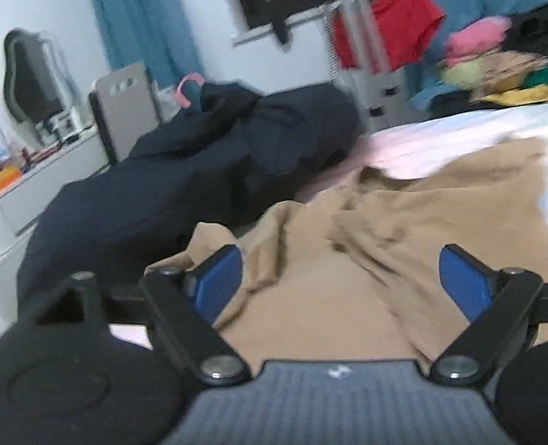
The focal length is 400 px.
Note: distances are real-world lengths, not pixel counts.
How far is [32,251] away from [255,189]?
30.8 cm

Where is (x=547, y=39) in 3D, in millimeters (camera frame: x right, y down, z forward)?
(871, -572, 969)

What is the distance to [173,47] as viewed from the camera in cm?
201.9

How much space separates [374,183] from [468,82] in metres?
0.96

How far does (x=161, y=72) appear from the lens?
206.3 cm

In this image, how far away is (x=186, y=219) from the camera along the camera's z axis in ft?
1.58

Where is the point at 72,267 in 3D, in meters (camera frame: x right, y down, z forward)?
(-0.250, 0.062, 0.451)

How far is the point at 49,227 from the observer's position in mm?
448

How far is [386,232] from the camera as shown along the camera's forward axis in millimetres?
329

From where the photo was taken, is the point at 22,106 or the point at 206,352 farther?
the point at 22,106

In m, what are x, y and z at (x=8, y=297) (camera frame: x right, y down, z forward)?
(-0.935, 0.294, 1.168)

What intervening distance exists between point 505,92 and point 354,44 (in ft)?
1.64

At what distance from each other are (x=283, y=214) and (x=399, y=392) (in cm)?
43.1

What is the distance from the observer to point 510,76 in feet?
3.27

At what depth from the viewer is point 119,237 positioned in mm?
452

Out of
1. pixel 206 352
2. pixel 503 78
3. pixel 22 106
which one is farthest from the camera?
pixel 22 106

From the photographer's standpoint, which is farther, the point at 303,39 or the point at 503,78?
the point at 303,39

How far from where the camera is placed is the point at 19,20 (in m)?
1.55

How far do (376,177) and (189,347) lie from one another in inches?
17.16

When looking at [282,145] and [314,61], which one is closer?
[282,145]

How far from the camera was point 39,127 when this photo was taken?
1.66 meters

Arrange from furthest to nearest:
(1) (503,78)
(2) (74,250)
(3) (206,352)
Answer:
(1) (503,78), (2) (74,250), (3) (206,352)

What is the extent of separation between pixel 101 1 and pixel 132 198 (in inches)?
81.21
